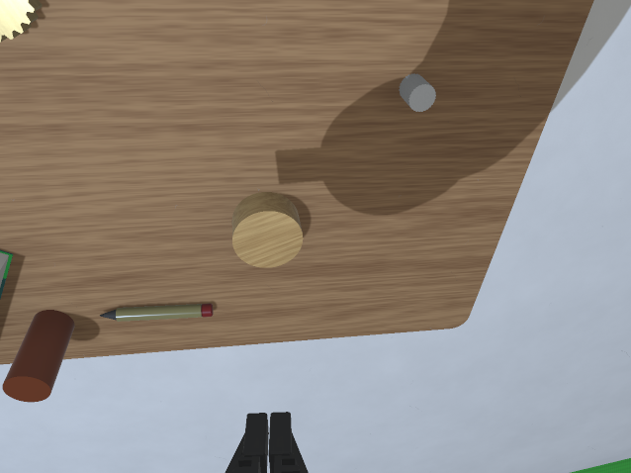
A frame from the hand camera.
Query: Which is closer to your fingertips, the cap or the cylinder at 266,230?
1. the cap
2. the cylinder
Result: 2.
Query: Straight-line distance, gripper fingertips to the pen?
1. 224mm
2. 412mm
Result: 1.
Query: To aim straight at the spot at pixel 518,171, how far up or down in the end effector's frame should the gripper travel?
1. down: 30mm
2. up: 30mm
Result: 2.
